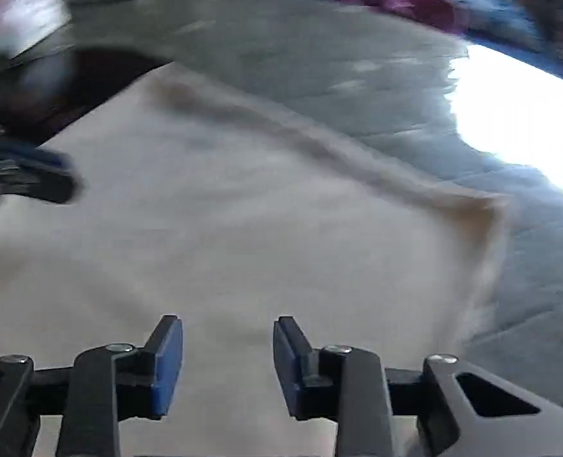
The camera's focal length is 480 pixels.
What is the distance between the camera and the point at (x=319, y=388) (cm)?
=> That's 9.6 cm.
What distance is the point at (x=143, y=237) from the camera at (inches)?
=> The camera is 9.7 in from the point at (x=143, y=237).
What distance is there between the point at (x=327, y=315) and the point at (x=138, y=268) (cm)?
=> Estimated: 9.6 cm.
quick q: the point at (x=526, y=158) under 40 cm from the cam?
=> Yes.
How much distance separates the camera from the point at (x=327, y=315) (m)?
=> Close to 0.220 m.
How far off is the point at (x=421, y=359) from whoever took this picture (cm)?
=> 20.4 cm, roughly.
